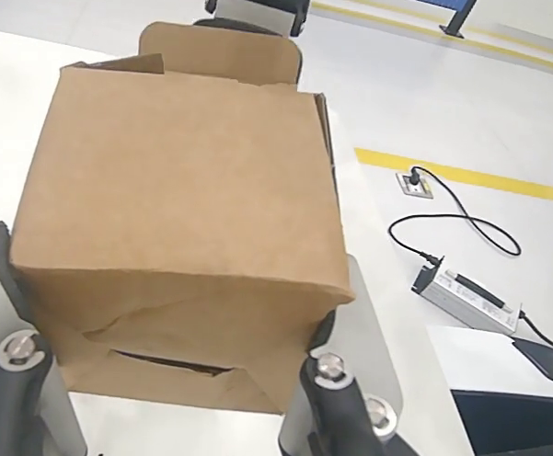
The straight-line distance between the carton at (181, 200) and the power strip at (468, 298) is 1347 millimeters.
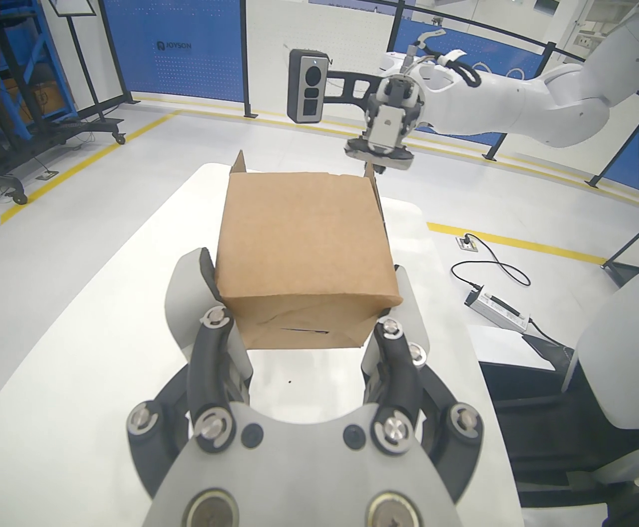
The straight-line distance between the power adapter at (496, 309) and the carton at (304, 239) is 1371 millimeters.
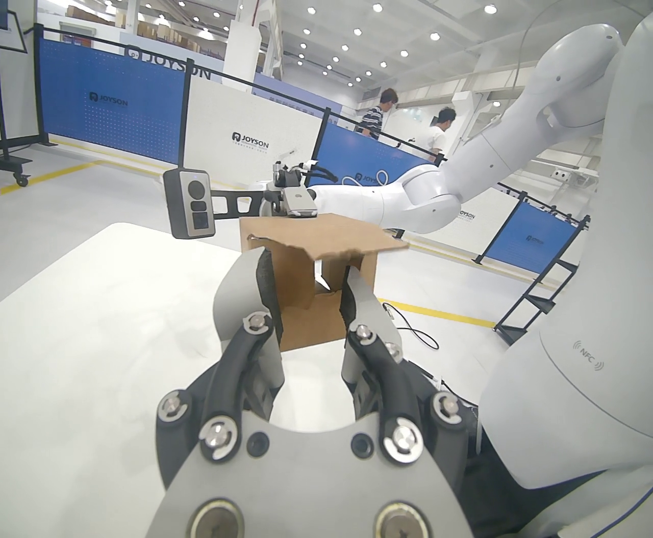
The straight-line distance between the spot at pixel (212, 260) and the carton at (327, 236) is 507 millimeters.
